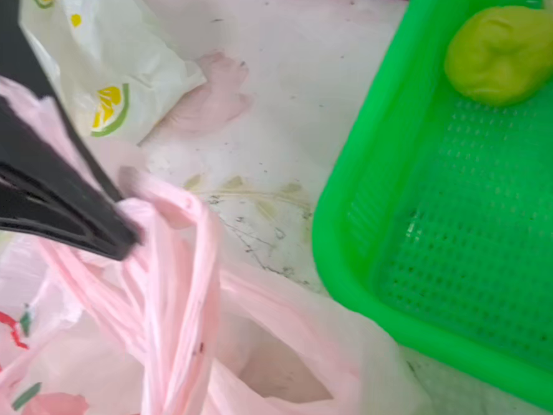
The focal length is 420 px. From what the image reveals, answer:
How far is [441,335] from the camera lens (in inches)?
10.05

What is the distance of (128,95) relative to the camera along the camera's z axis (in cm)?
41.5

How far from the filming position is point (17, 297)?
152mm

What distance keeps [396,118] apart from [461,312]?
0.461 ft

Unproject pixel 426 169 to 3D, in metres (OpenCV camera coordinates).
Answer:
(0.117, -0.027, 0.408)

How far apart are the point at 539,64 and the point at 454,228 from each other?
0.12 m

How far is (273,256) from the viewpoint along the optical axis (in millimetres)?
390

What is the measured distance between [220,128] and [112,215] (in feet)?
1.16

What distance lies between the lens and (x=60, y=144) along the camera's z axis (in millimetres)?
110

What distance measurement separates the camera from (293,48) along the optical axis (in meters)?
0.50

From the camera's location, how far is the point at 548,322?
345 millimetres

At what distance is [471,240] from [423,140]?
0.09 meters

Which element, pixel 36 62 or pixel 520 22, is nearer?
pixel 36 62

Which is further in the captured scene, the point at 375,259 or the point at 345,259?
the point at 375,259

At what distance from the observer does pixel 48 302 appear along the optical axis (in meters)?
0.15

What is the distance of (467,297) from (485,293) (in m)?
0.01

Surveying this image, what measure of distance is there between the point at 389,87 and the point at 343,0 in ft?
0.74

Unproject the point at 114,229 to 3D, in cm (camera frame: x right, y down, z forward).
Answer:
(-4.8, 0.6, 11.9)

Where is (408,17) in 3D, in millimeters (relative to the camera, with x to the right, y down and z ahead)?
(89, -128, 363)

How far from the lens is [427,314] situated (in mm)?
354

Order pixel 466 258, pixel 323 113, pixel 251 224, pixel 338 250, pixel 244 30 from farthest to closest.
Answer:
1. pixel 244 30
2. pixel 323 113
3. pixel 251 224
4. pixel 466 258
5. pixel 338 250

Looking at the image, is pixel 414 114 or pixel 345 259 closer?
pixel 345 259

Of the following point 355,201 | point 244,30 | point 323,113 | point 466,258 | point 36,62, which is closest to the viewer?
point 36,62
